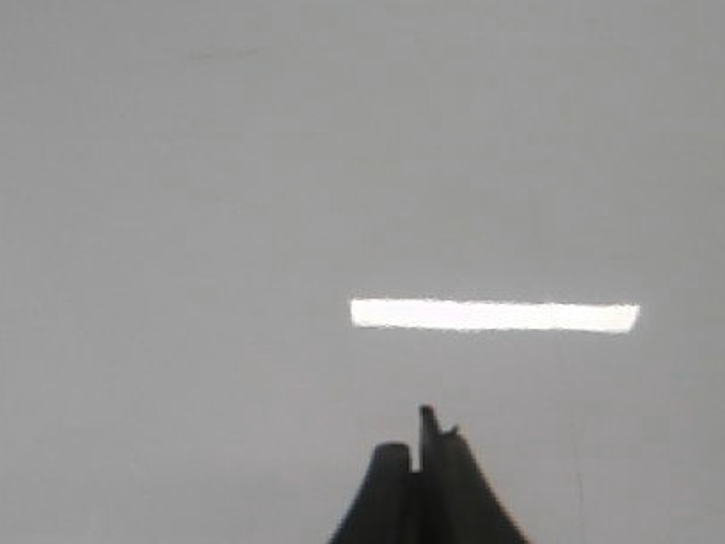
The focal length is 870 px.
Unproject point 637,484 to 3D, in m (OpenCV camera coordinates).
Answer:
(0.112, 0.087, 0.355)

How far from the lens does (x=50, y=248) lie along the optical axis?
0.383 m

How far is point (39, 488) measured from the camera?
369mm

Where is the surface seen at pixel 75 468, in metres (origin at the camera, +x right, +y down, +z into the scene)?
(-0.118, 0.081, 0.369)

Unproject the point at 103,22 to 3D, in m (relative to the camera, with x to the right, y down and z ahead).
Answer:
(-0.115, -0.112, 0.400)

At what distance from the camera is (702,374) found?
359 mm

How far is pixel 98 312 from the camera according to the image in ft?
1.239

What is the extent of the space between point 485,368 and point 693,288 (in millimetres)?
94

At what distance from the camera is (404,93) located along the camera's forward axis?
1.268 feet

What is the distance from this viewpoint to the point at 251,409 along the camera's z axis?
368 millimetres

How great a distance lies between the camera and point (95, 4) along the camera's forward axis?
401 millimetres

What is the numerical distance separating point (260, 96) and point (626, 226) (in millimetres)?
170

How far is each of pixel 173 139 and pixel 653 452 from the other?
244 millimetres

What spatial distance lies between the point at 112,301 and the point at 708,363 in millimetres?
251

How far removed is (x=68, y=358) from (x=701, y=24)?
0.310 meters

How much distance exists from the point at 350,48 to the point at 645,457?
0.217m

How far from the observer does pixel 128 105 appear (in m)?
0.393

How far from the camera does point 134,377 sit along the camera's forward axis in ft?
1.223
